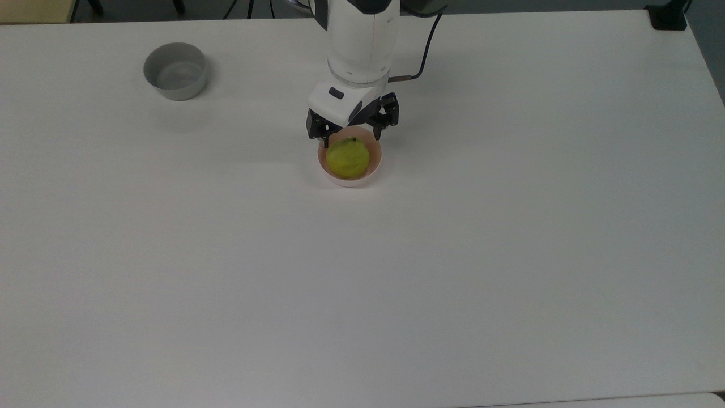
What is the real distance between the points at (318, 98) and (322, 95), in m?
0.007
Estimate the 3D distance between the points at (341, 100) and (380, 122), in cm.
16.9
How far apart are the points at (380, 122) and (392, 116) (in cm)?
2.3
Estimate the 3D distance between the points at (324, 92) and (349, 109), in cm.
4.1
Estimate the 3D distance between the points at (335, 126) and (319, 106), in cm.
13.1
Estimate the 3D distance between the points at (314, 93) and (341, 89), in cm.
3.7
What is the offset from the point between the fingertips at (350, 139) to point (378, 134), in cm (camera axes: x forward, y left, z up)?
-1.6, -4.8, 0.7
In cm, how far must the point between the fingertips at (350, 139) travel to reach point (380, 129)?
6.1
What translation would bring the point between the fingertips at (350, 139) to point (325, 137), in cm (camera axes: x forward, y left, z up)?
-5.0, 3.9, -0.4
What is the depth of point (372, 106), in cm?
74.8
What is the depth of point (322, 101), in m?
0.679
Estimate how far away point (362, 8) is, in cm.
56.7
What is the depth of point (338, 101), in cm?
67.8
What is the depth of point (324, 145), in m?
0.863
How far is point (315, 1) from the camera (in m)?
0.634
